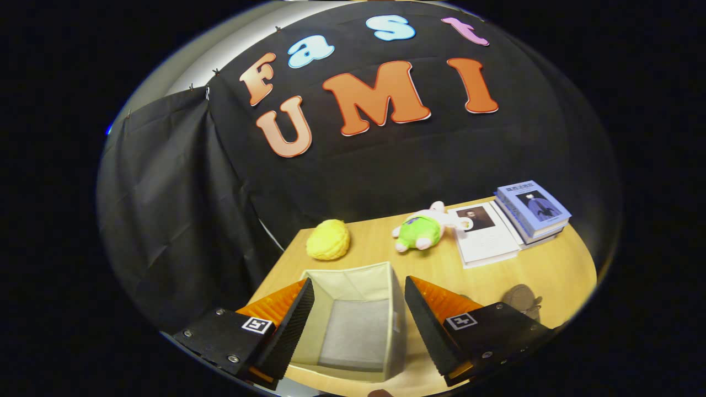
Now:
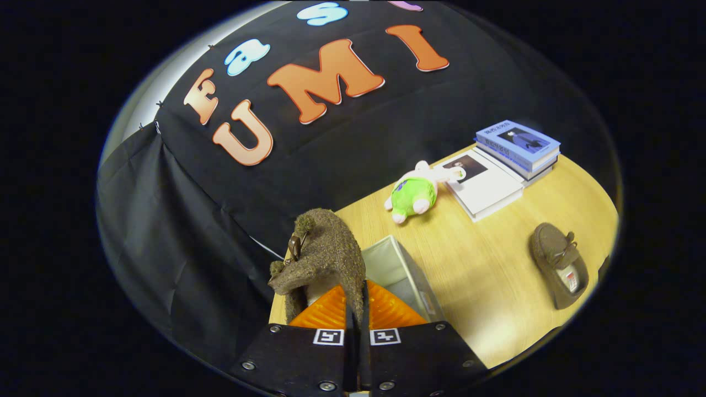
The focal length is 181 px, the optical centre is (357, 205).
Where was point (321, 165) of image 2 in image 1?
[348, 177]
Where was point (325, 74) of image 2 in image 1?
[378, 93]
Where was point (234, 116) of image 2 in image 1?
[283, 107]
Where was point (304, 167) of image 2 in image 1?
[332, 174]
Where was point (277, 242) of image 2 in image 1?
[282, 232]
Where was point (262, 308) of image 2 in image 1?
[245, 287]
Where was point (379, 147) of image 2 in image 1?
[406, 175]
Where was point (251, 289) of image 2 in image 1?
[242, 268]
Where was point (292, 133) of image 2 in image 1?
[331, 139]
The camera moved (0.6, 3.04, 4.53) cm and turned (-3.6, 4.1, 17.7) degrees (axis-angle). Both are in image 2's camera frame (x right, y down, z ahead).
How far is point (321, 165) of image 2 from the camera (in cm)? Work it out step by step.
In image 1: (348, 177)
Lens distortion: too large to triangulate
Depth by eye ≈ 74.7 cm
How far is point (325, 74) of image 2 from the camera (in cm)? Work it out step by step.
In image 1: (378, 93)
Lens distortion: too large to triangulate
Depth by eye ≈ 48.7 cm
